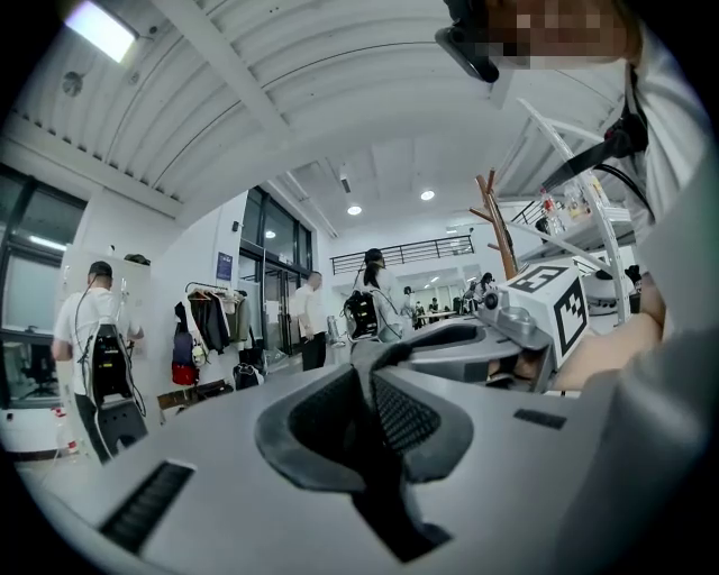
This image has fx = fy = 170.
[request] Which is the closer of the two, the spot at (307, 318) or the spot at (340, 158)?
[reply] spot at (307, 318)
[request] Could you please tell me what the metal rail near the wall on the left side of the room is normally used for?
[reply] Hanging clothes.
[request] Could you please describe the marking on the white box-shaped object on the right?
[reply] It has black-and-white square patterns that look like fiducial markers.
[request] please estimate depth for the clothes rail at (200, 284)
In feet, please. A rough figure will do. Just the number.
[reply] 6
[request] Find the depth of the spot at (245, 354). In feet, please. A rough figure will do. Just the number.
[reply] 8
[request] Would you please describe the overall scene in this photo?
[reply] This is a wide fisheye view of a bright indoor workspace with a white ceiling, large dark-framed windows and a railing on an upper level. Several people are standing around the room, some wearing dark backpack-like equipment, and clothes hang near the wall. A grey gripper with dark, textured fingers fills the foreground, and part of a person is visible close by on the right.
